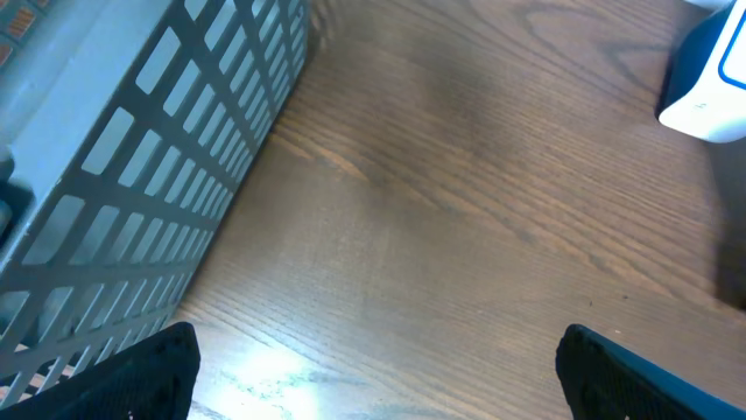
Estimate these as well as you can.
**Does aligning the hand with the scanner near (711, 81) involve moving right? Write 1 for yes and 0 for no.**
1

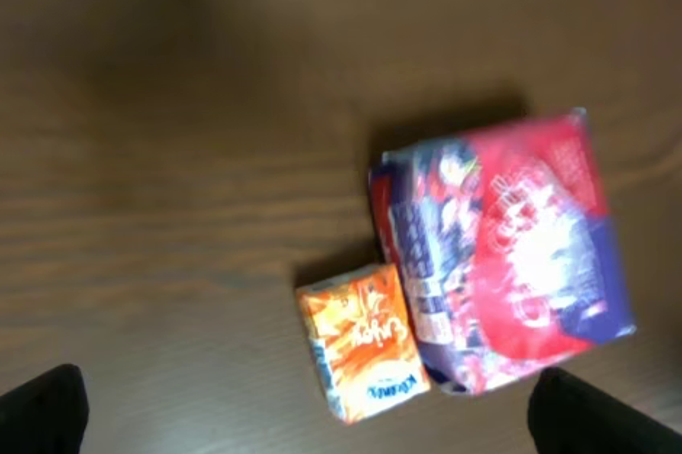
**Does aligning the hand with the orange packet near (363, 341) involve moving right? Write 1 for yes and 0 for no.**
1

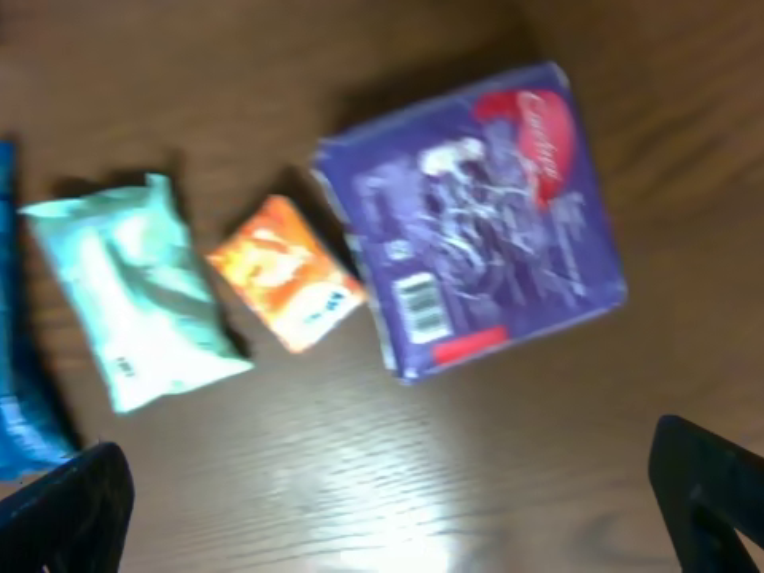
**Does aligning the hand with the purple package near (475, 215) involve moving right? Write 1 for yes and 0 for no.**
1

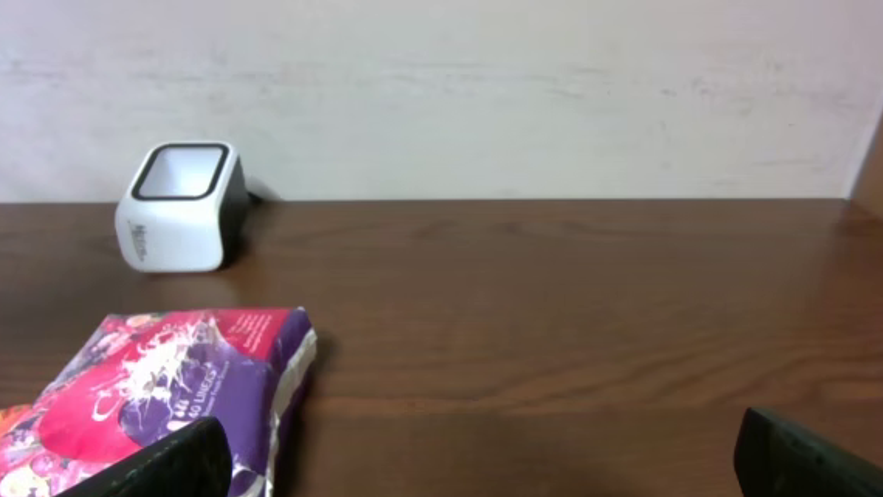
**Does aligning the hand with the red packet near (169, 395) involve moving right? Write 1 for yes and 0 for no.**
0

